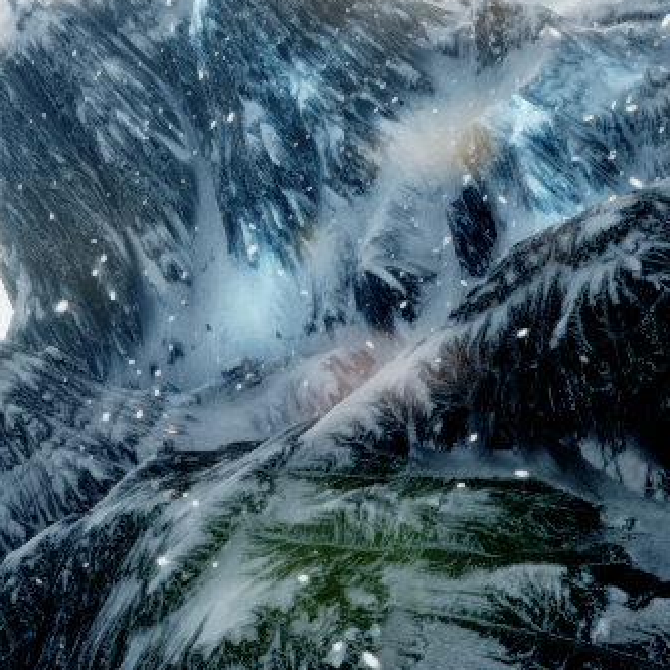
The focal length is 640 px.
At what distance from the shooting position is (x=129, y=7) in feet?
114

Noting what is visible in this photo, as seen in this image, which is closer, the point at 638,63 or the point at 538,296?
the point at 538,296

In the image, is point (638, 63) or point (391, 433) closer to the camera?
point (391, 433)

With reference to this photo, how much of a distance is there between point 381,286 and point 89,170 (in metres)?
21.1

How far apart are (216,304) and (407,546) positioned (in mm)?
22310

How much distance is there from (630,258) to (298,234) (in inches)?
733

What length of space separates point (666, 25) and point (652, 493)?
54.4 feet

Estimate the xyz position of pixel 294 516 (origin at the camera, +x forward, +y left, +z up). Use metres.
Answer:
(6.40, 0.33, -1.63)

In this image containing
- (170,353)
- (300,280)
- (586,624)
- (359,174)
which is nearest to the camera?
(586,624)

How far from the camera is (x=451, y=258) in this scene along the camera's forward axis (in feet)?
56.2

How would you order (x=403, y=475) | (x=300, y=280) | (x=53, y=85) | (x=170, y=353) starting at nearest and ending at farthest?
1. (x=403, y=475)
2. (x=300, y=280)
3. (x=170, y=353)
4. (x=53, y=85)

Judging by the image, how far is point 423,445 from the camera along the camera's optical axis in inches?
254

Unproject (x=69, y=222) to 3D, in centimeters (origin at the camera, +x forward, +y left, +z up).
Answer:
(3162, 1230, 553)

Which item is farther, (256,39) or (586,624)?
(256,39)

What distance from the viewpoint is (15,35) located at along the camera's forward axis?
117 feet

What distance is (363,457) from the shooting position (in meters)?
6.82

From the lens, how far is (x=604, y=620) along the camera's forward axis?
12.9 ft

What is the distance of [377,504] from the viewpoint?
5.81m

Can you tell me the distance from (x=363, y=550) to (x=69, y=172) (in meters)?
31.0

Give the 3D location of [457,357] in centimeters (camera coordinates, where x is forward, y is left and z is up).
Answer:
(697, -136, -21)

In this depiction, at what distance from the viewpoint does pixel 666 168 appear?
1195 cm

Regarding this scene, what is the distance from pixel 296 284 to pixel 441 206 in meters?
6.88

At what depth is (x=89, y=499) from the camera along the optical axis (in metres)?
16.1
